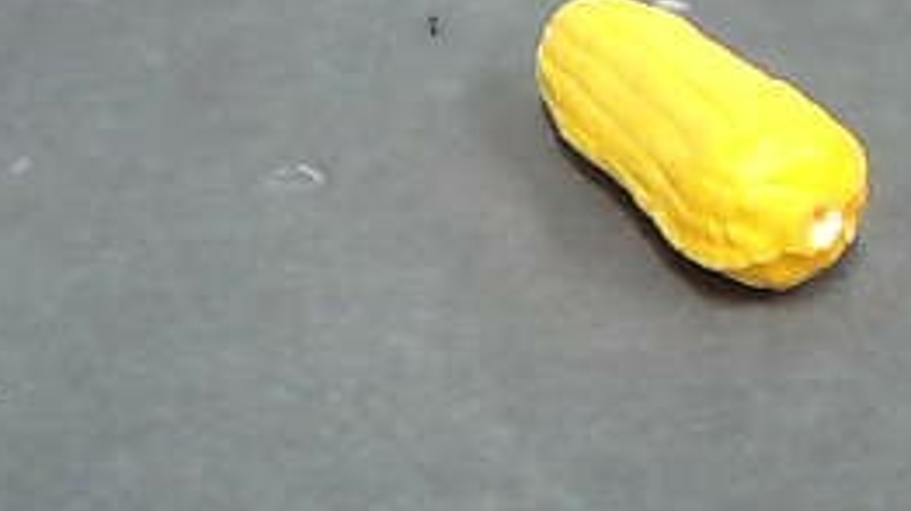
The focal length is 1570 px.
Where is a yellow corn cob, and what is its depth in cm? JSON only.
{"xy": [700, 137], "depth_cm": 36.4}
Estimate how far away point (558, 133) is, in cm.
44.1
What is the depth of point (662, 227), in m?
0.375
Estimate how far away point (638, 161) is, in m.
0.382
